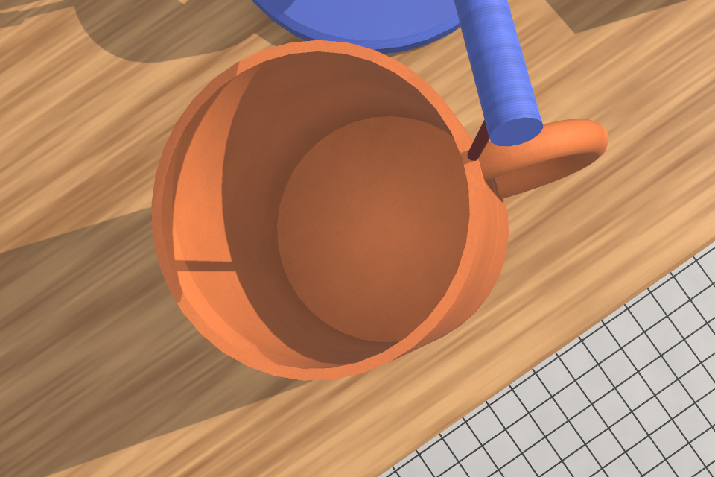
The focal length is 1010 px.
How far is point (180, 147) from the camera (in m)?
0.28
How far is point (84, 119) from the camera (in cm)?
43.6
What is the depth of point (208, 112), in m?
0.28
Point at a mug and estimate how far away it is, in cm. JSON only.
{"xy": [337, 209], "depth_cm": 37.5}
